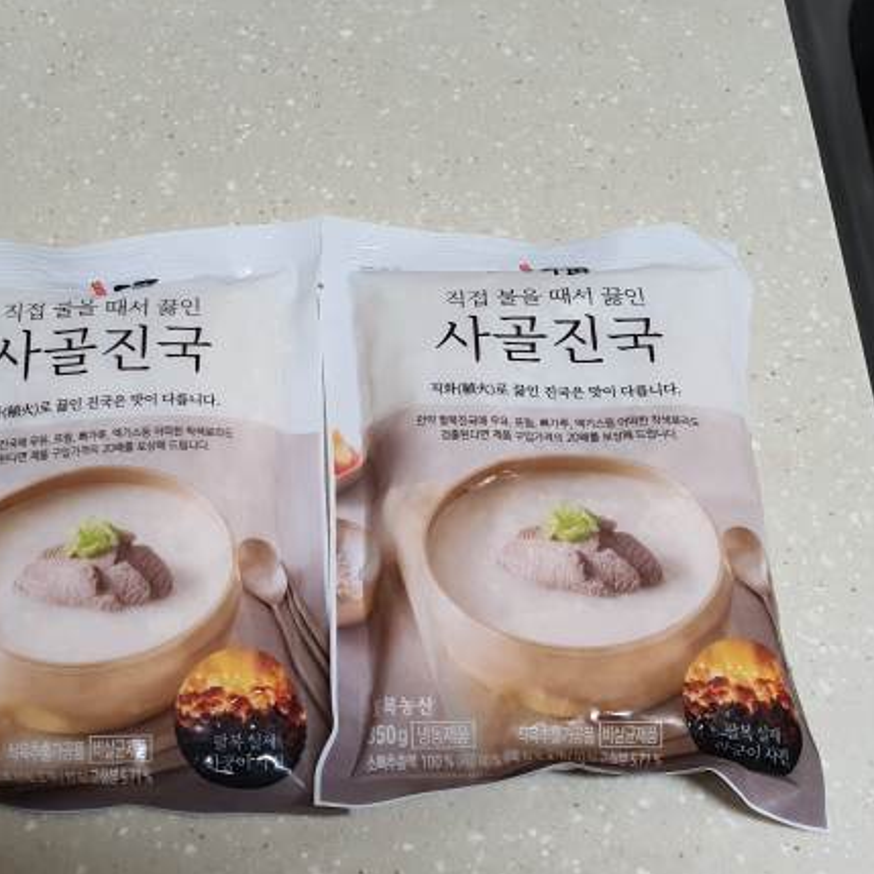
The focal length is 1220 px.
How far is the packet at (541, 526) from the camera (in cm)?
43.0
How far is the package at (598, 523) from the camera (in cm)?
43.0
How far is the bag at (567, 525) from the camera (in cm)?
43.0
